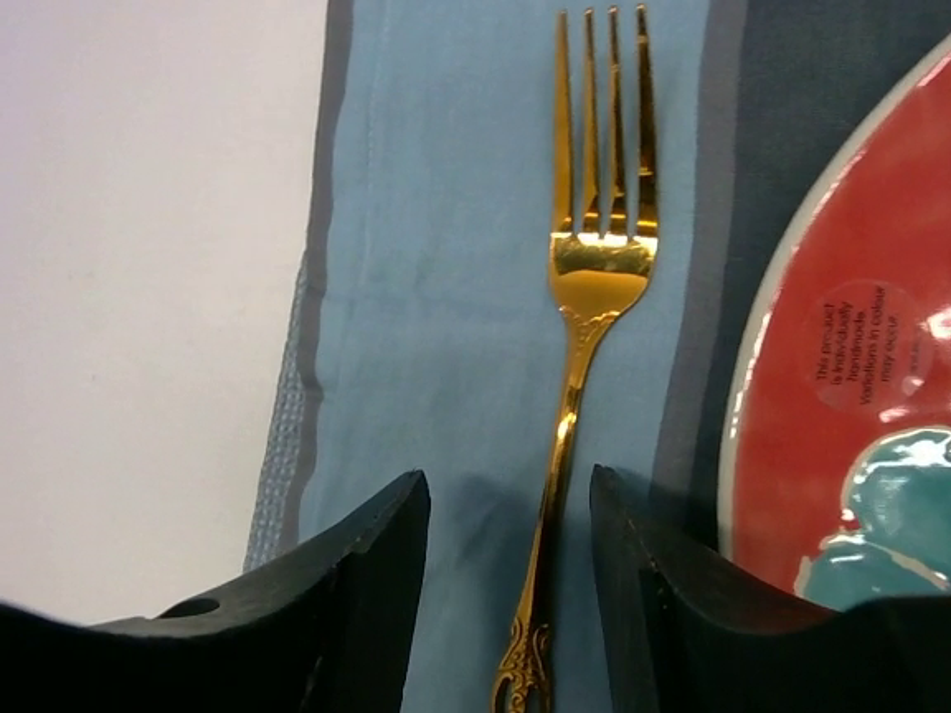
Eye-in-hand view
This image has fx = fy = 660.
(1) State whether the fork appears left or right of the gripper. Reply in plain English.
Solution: I'm going with right.
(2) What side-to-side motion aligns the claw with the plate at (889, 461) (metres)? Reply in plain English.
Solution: For the plate: 0.069 m to the right.
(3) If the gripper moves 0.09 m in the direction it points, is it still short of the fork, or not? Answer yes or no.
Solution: no
